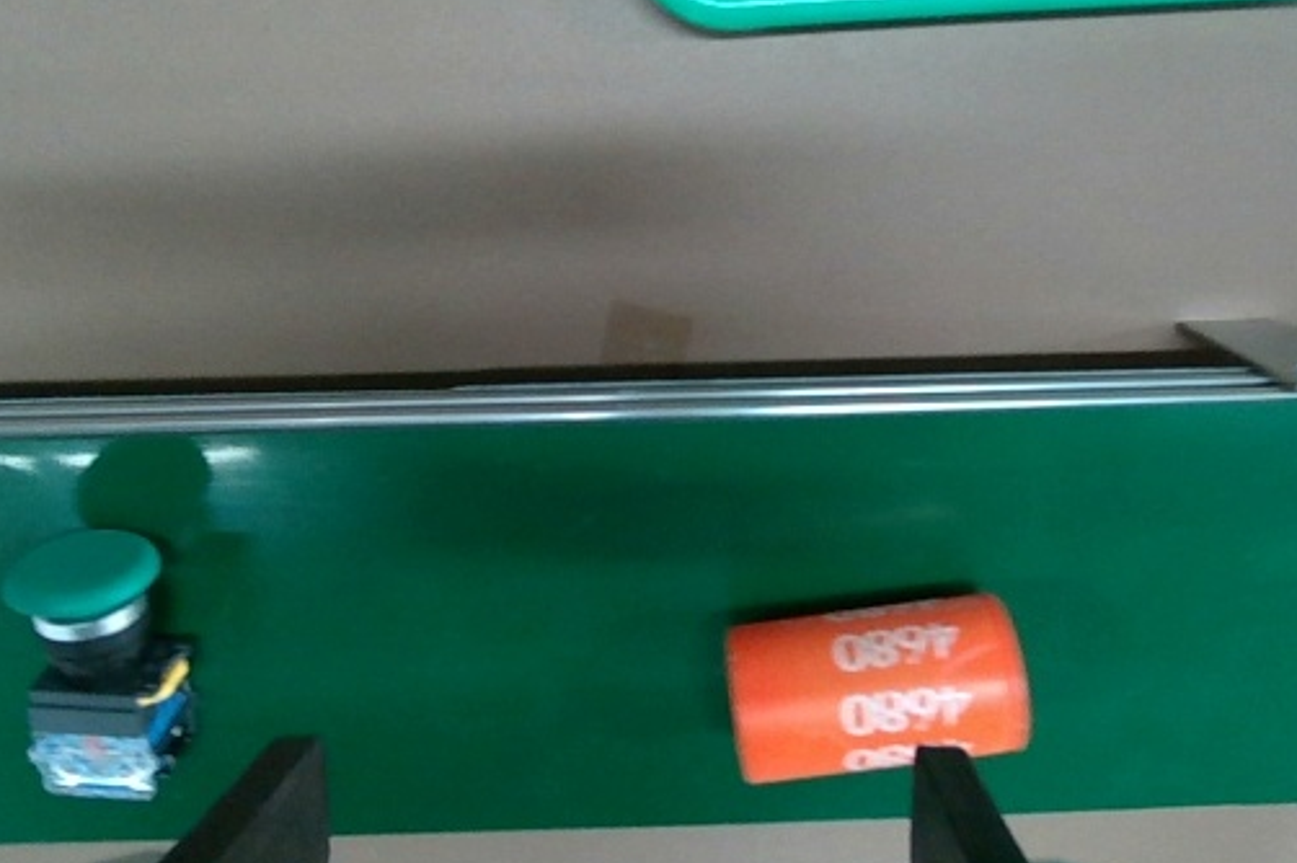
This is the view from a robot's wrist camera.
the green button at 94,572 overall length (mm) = 41
